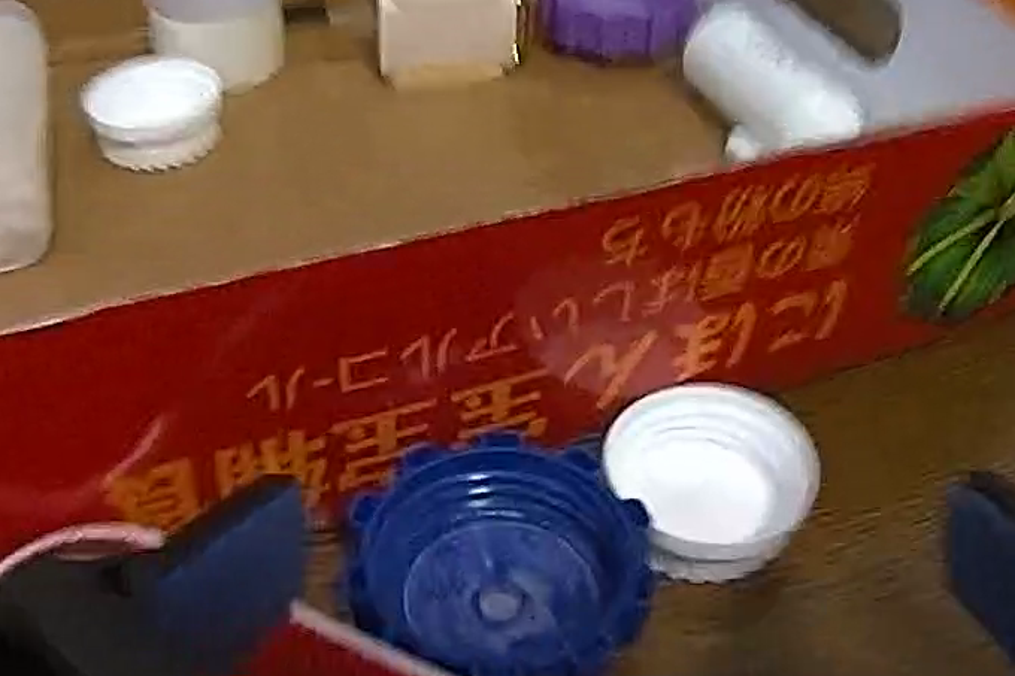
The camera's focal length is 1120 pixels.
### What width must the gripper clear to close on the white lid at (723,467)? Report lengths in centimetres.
Close to 4.0 centimetres.

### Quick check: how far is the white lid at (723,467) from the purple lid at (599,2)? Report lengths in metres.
Just about 0.192 metres.

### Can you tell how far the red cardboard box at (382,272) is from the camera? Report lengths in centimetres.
The camera is 17.0 centimetres from the red cardboard box at (382,272).

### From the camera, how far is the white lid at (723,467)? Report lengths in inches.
Roughly 8.1 inches from the viewpoint.

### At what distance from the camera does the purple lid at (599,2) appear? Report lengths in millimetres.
I'd estimate 357 millimetres.

